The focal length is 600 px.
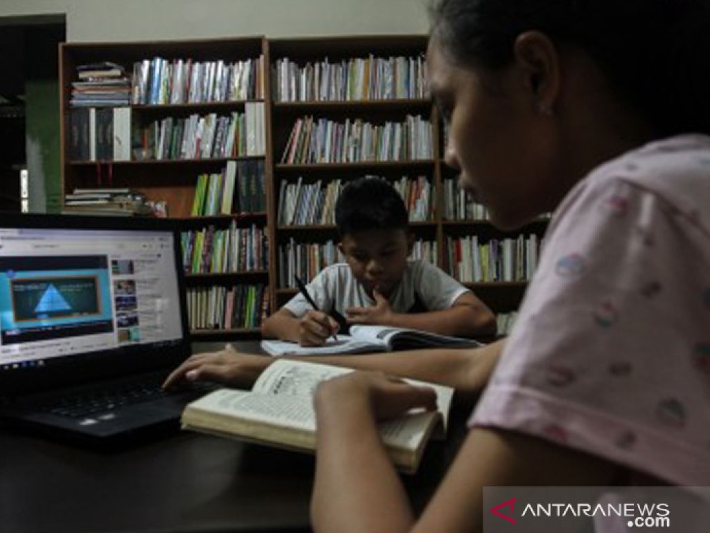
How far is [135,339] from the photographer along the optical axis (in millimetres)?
1072

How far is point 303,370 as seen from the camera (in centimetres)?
83

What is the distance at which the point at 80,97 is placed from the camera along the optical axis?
3.03 metres

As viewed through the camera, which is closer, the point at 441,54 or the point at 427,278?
the point at 441,54

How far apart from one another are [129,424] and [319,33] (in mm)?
2903

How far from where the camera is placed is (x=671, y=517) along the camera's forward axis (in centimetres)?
34

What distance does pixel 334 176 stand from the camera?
3110 millimetres

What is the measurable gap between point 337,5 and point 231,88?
2.51 ft

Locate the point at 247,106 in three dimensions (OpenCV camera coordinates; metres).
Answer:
(-0.54, -0.79, 2.98)

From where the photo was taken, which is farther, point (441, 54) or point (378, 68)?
point (378, 68)

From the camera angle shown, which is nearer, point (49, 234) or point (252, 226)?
point (49, 234)

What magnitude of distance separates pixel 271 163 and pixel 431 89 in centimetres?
242

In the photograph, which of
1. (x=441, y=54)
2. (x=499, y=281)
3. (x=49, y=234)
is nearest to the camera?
(x=441, y=54)

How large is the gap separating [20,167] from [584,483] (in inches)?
395

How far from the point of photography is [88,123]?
3010 mm

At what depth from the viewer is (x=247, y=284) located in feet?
10.1

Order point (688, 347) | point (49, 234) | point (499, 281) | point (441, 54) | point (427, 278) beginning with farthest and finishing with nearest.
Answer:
1. point (499, 281)
2. point (427, 278)
3. point (49, 234)
4. point (441, 54)
5. point (688, 347)

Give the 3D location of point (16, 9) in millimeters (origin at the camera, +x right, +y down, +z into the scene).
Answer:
(-1866, -1412, 3308)

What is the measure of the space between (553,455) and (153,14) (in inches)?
137

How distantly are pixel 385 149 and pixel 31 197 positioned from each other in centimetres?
212

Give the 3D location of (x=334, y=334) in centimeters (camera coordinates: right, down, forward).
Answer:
(-4, 15, 134)

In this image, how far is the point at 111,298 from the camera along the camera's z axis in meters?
1.04

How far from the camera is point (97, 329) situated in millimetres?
999
